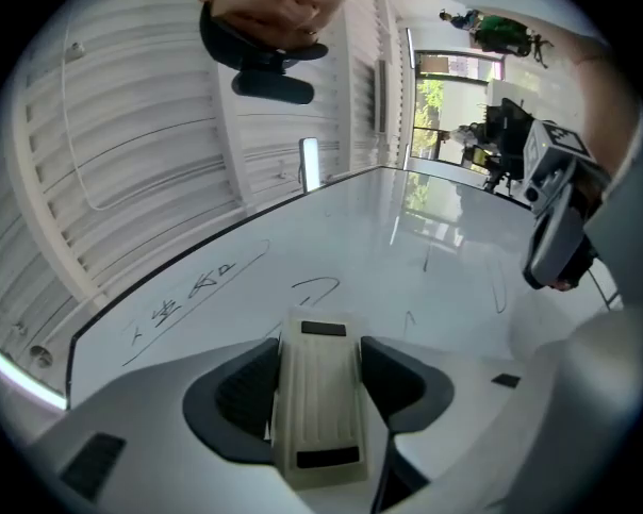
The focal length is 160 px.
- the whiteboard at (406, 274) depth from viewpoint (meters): 0.186
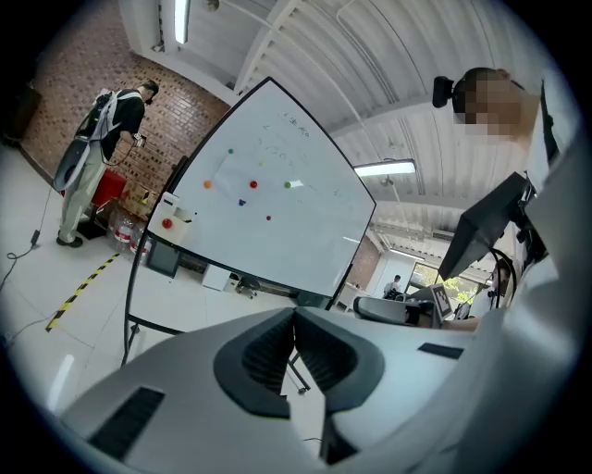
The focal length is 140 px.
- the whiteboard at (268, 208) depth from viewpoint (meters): 0.631
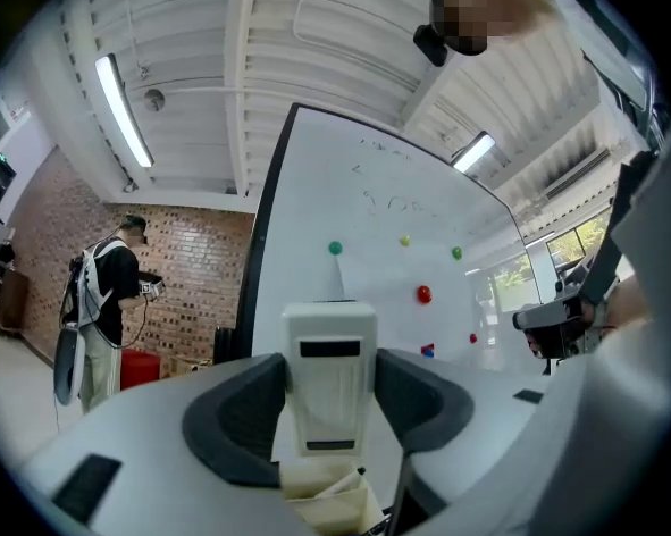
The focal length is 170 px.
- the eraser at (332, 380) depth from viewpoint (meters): 0.097
